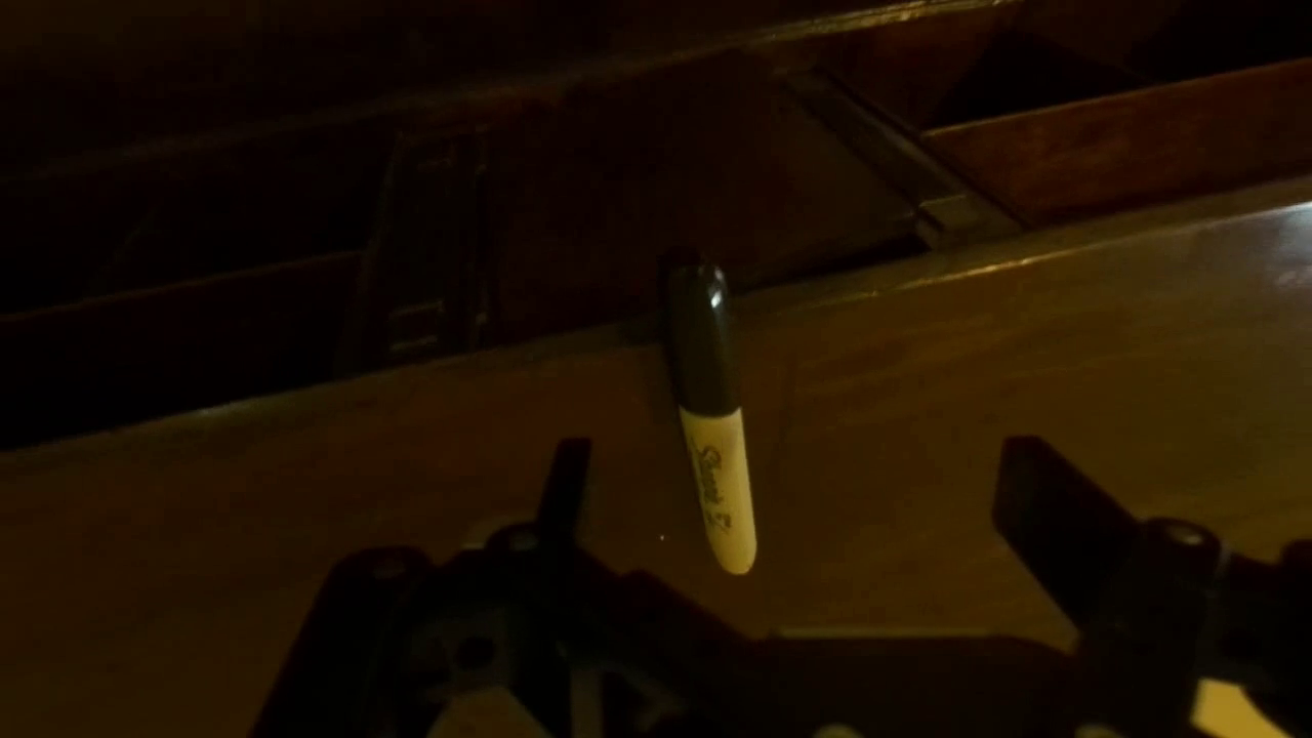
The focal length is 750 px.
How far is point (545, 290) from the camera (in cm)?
25.8
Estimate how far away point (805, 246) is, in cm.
25.1
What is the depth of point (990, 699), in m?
0.085
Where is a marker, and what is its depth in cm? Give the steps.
Position in the image: (699, 357)
Edge pixels: (681, 423), (742, 416)
Span in pixels = √((742 - 681)² + (423 - 416)²) = 61 px
Real span ≈ 1.6 cm
Distance from the camera = focal length · real span / span in pixels = 750 · 1.6 / 61 = 19.7 cm
